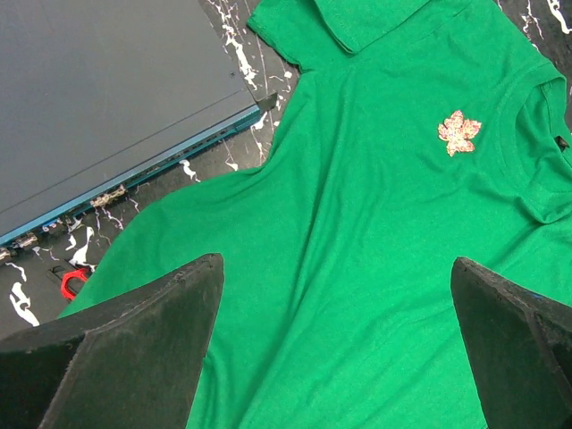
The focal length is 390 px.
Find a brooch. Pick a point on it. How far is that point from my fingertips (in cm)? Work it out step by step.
Where the fingertips would meet: pixel (335, 264), depth ≈ 14.9 cm
Brooch: pixel (458, 130), depth ≈ 39.7 cm
Forward = object depth - fingertip depth = 39.7 - 14.9 = 24.8 cm
Right of the fingertips ≈ 12.2 cm
Down from the fingertips ≈ -10.8 cm
Total distance = √(forward² + right² + down²) = √(24.8² + 12.2² + (-10.8)²) = 29.7 cm
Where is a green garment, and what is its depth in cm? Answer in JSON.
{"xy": [341, 225], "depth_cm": 36.9}
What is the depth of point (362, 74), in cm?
37.9
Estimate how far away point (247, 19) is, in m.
0.365
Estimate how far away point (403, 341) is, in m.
0.387
